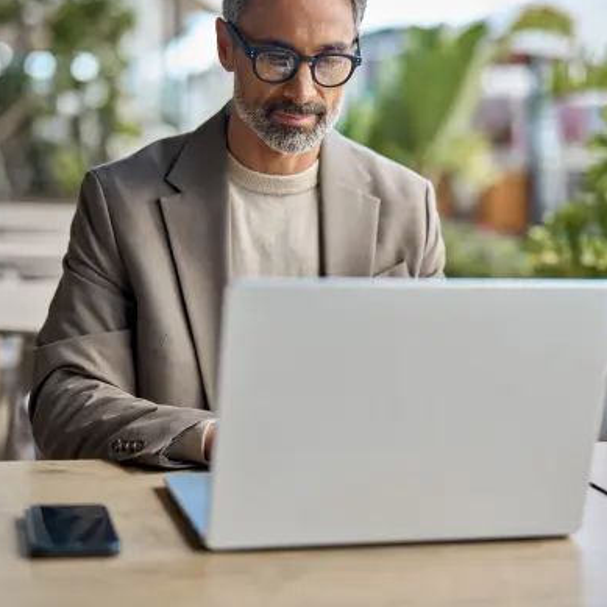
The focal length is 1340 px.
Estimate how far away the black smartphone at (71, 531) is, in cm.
135.4
